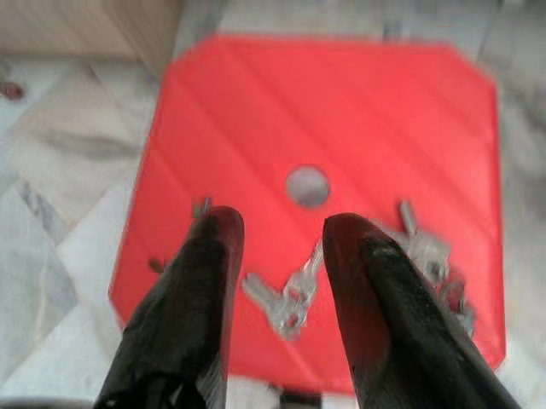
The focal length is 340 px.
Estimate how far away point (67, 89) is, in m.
0.863
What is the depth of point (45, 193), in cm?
79.2
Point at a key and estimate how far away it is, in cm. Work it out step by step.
Pixel: (285, 317)
Endpoints: (246, 276), (299, 329)
Apparent span = √((299 - 246)² + (329 - 276)²) = 75 px
Real span ≈ 4.7 cm
Distance from the camera = focal length · real span / apparent span = 340 · 4.7 / 75 = 21.3 cm
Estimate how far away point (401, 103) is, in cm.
24.9
